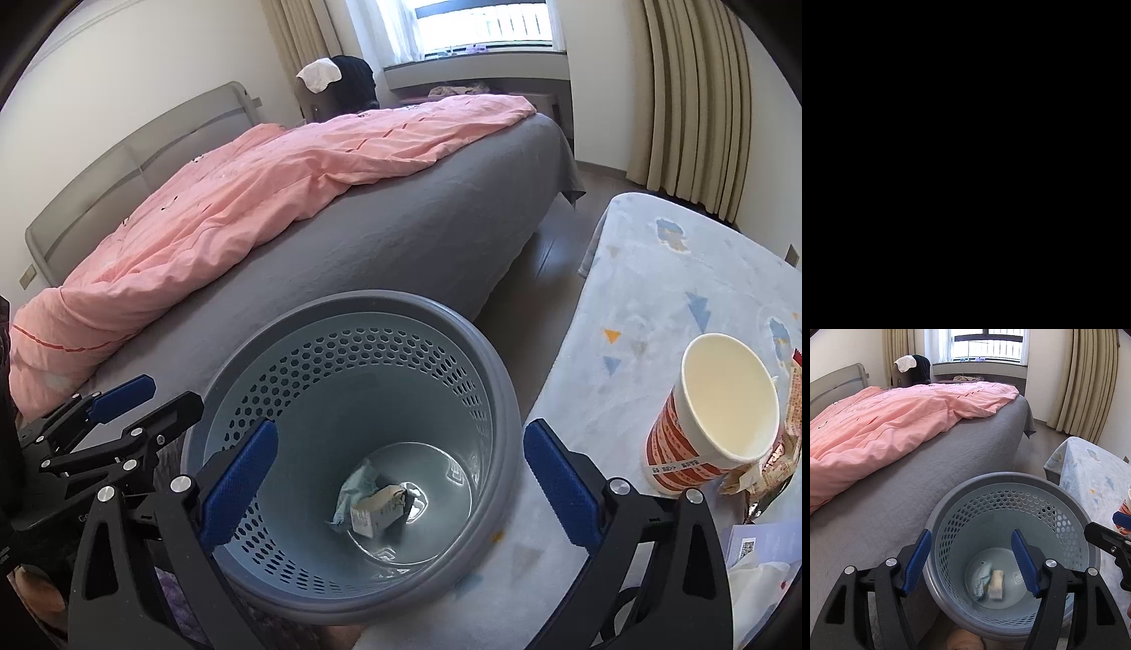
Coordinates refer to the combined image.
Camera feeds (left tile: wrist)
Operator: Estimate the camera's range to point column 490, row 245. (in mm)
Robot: about 549 mm
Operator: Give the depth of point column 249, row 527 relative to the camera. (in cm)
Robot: about 20.8 cm
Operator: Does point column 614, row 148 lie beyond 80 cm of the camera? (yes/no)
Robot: yes
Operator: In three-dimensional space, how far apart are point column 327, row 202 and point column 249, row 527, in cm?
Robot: about 40.6 cm
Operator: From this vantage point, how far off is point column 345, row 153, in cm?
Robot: about 38.3 cm
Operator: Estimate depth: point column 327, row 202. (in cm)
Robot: about 39.7 cm
